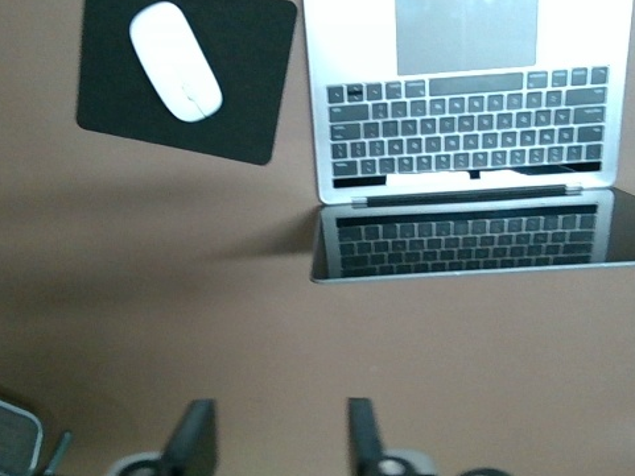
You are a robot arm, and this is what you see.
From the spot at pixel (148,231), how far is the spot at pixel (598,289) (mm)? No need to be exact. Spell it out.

Four hundred ninety-seven millimetres.

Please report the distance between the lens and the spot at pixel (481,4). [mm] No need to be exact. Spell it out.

Four hundred seventy-six millimetres.

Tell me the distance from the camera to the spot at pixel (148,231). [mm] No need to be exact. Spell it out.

Five hundred fifty-seven millimetres.

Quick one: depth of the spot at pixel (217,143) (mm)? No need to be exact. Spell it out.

Five hundred twenty-six millimetres.

